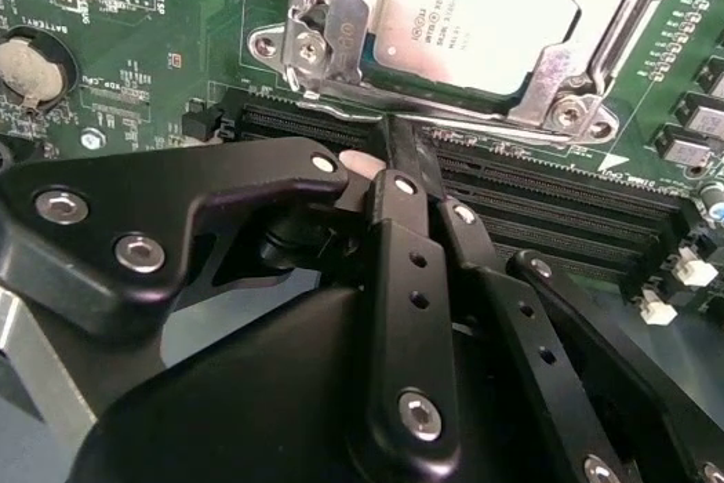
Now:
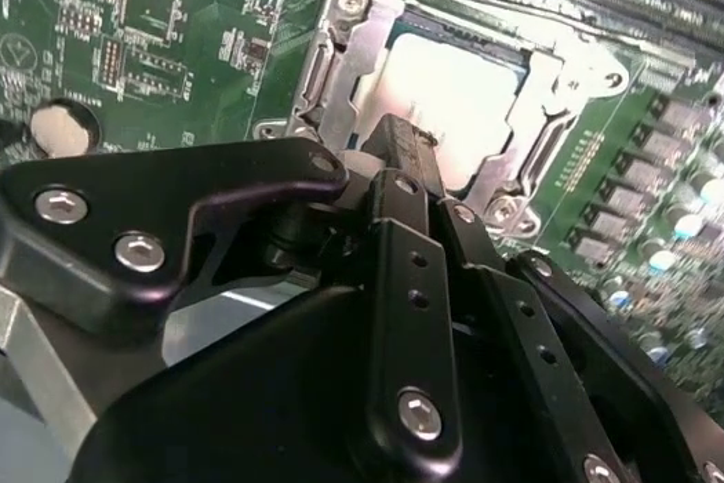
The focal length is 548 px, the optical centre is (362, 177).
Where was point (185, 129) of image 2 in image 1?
[169, 49]
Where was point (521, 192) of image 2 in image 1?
[593, 88]
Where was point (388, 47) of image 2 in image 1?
out of view
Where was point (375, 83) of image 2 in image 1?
out of view
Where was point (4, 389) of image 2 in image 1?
on the gripper
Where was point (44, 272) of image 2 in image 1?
on the gripper
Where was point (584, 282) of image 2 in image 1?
[673, 191]
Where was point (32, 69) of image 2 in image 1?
out of view
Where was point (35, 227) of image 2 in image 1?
on the gripper
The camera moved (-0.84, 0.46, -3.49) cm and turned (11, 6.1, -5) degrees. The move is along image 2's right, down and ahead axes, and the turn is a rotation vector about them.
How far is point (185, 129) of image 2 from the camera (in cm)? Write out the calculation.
Match in image 1: (169, 49)
Lens distortion: small
Without the rotation = (169, 49) rotated by (-11, -6.1, 5) degrees = (115, 134)
Parallax in x = 115 − 185 = -70 px
Pixels from centre = 115 − 362 = -247 px
Depth = (focal length × move right − pixels from centre × move ahead) ÷ parallax = (548 × (-0.84) − (-247) × (-3.49)) ÷ (-70) = (-460.32 − 862.03) ÷ (-70) = -1322.35 ÷ (-70) = 18.9 cm
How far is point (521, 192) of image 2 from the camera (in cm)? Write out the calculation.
Match in image 1: (593, 88)
Lens distortion: small
Without the rotation = (593, 88) rotated by (-11, -6.1, 5) degrees = (527, 212)
Parallax in y = 212 − 192 = 20 px
Pixels from centre = 212 − 177 = 35 px
Depth = (focal length × move down − pixels from centre × move ahead) ÷ parallax = (548 × 0.46 − 35 × (-3.49)) ÷ 20 = (252.08 − (-122.15)) ÷ 20 = 374.23 ÷ 20 = 18.7 cm
